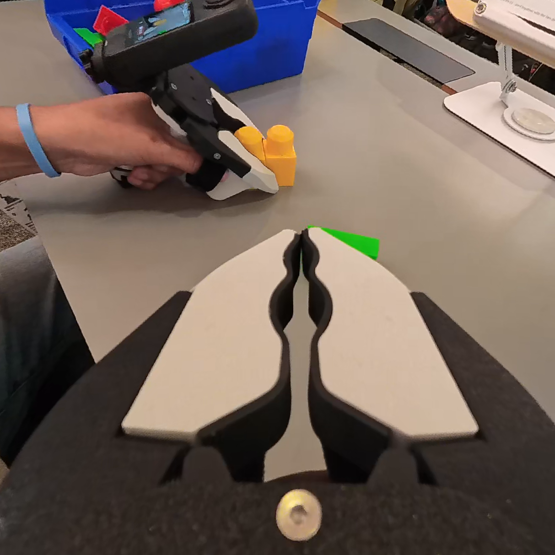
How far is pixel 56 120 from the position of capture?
0.298 m

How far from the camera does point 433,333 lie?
0.082 m

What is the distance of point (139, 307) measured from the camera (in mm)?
301

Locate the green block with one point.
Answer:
[356,240]

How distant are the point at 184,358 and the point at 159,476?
24mm

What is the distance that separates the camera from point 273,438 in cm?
7.6

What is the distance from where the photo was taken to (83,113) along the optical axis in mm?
302

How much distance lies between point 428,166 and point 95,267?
0.378m

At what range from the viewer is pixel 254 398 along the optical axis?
0.231 feet

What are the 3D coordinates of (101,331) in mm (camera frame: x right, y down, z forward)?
(-129, 39, 288)

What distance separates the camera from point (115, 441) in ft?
0.214

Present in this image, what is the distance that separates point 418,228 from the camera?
37.1cm

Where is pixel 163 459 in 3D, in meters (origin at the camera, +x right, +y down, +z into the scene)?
(-0.018, 0.029, 0.062)
